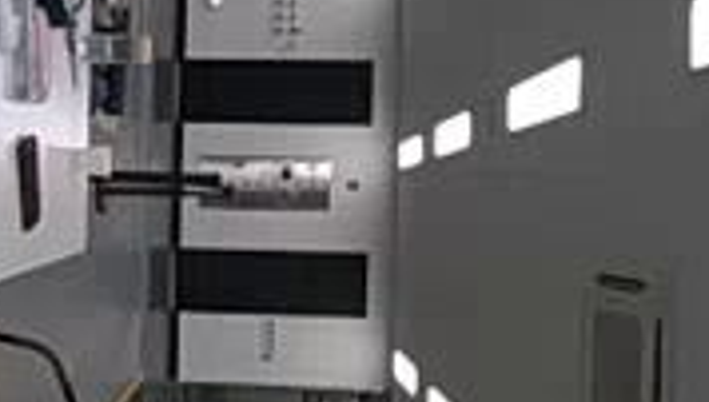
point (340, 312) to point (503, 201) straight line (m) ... 4.33
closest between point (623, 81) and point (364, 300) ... point (623, 81)
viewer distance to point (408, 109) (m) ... 9.63
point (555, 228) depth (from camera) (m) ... 4.91
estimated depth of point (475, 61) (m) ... 6.81
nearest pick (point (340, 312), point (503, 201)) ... point (503, 201)
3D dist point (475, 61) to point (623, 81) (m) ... 2.72
